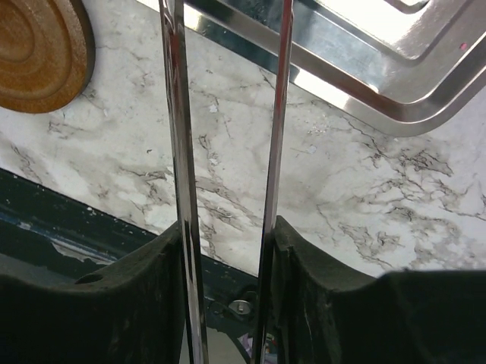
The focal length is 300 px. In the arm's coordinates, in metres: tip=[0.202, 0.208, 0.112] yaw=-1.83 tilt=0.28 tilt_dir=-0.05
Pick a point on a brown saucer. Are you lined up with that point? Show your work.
Brown saucer: pixel (46, 34)
Going straight down, the gripper lands at: (240, 134)
Offset right in the picture ~ -0.121 m
Offset up in the picture ~ 0.071 m
Picture right, in the arm's axes = (cos(yaw), sin(yaw)) = (cos(-1.83), sin(-1.83)) = (-0.256, -0.967)
Picture up, in the arm's axes = (-sin(yaw), cos(yaw)) = (0.967, -0.256)
Move = offset right * picture right + offset up * picture up = -0.121 * (-0.256, -0.967) + 0.071 * (0.967, -0.256) = (0.100, 0.099) m
Target = tip + move = (0.202, 0.208) + (0.100, 0.099) = (0.302, 0.307) m
Length of the move = sqrt(0.100**2 + 0.099**2) = 0.141 m
Lined up (within 0.02 m)? 0.141 >= 0.02, so no
